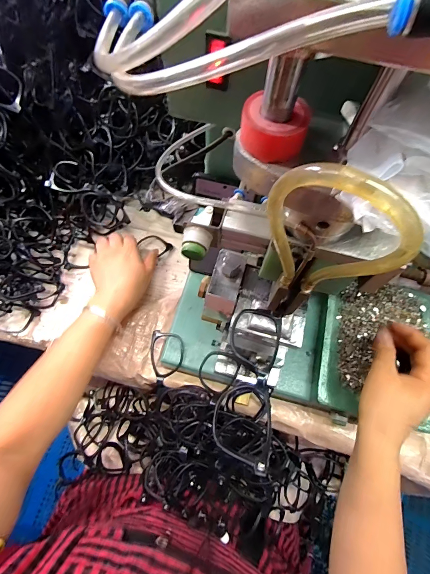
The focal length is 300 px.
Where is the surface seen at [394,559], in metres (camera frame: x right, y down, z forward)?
(0.179, 0.272, 0.302)

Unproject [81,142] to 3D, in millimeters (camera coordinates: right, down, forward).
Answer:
(-215, -233, 489)

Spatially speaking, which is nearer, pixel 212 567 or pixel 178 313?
pixel 212 567

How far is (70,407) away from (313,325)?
1.182 feet

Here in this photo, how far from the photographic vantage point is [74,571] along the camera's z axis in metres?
0.236

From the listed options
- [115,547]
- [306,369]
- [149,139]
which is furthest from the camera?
[149,139]

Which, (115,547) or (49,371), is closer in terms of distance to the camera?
(115,547)

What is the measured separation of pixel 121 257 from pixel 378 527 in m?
0.453

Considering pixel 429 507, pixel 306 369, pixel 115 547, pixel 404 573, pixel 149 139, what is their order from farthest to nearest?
pixel 429 507
pixel 149 139
pixel 306 369
pixel 404 573
pixel 115 547

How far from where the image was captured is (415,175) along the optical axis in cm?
12.4

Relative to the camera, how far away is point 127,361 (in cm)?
46.5

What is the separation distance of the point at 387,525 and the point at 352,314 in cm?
24.5

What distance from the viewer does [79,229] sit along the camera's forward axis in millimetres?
549

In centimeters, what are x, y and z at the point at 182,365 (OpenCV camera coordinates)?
(-4.7, 11.2, 43.6)

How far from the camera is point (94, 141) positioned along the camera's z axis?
49.2 centimetres

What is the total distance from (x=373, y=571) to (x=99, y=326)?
404mm

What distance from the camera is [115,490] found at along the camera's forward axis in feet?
1.490

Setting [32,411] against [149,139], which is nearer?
[32,411]

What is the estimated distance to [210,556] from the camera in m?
0.286

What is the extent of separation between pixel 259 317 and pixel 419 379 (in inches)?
7.25

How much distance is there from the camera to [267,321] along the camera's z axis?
30.2 centimetres

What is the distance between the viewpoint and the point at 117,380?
49.4 centimetres

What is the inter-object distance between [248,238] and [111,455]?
471 mm
